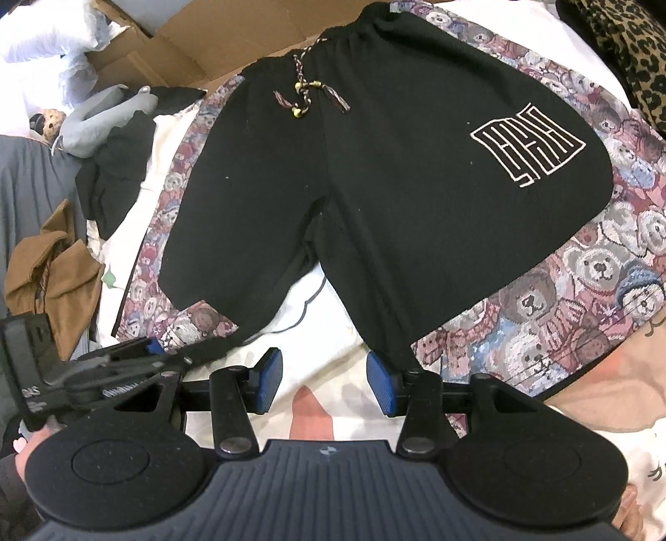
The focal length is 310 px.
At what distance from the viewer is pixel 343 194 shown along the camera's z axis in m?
0.264

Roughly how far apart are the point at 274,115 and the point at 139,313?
0.342 m

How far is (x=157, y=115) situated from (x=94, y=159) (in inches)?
7.31

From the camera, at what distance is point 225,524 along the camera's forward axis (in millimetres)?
35

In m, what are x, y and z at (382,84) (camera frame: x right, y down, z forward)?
(0.060, -0.228, 0.300)

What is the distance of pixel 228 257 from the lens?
330mm

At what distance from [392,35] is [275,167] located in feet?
0.830

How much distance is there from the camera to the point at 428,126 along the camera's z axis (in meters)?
0.259

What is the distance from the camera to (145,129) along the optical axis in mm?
503

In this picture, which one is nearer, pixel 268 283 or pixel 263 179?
pixel 268 283

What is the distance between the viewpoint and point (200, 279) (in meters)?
0.345

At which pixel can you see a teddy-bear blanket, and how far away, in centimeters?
(583, 275), 15.8 centimeters

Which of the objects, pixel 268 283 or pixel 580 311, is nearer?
pixel 580 311

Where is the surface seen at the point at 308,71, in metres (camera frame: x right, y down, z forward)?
(-0.032, -0.299, 0.364)

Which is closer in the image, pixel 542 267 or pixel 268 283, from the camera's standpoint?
pixel 542 267

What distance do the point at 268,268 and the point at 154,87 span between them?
2.422 feet

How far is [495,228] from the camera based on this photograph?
0.201m

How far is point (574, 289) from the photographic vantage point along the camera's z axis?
0.160 metres
